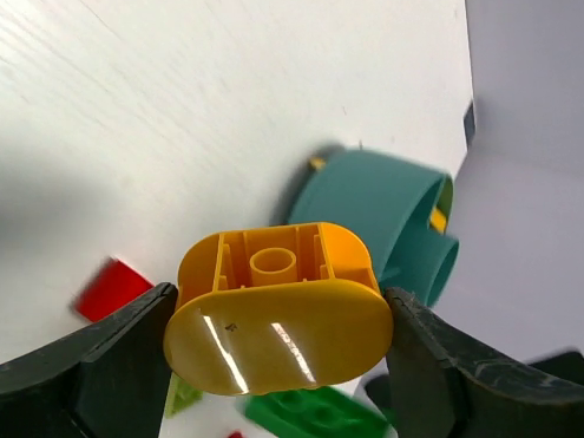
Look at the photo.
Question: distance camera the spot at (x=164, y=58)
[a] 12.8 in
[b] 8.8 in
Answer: b

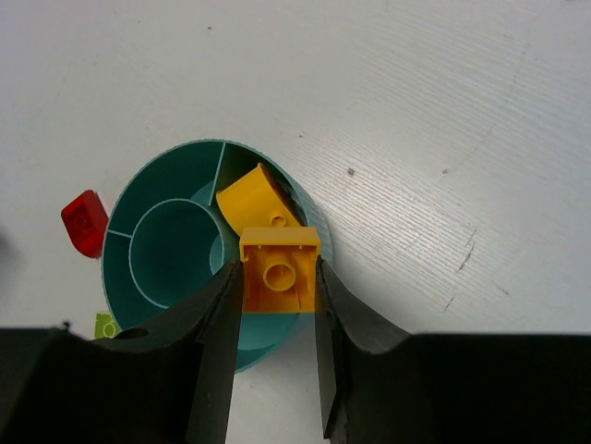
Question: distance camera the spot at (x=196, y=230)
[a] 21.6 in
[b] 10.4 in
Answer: b

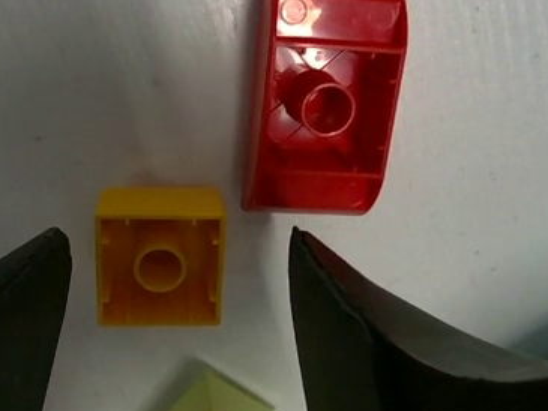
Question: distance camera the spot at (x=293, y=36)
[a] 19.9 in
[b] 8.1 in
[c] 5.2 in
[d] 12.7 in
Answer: c

